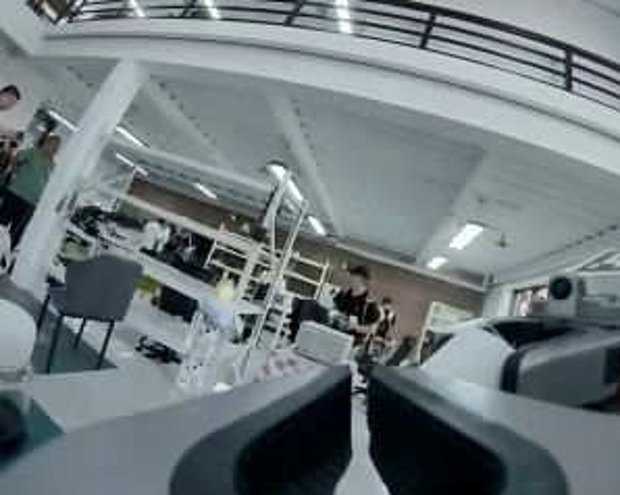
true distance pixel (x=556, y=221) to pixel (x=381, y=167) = 2.23 metres
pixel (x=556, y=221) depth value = 2.96 metres
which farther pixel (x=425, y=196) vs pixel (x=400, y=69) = Pixel (x=425, y=196)
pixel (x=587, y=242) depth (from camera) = 2.93 metres
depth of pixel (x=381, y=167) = 3.67 metres
